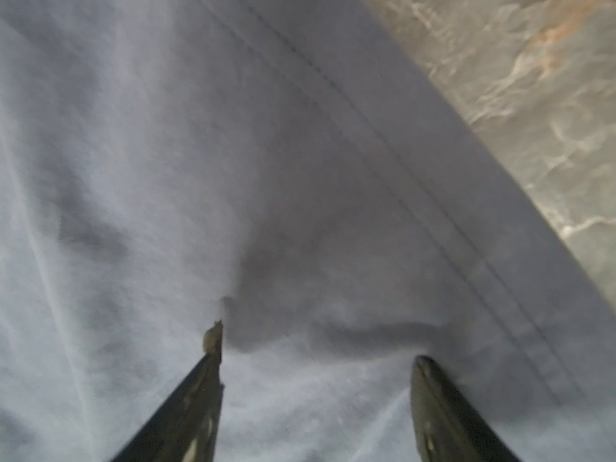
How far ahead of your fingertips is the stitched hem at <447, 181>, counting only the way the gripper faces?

0.8 cm

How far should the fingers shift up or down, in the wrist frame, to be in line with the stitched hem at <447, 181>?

5.4 cm up

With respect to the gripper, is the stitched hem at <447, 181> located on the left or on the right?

Right

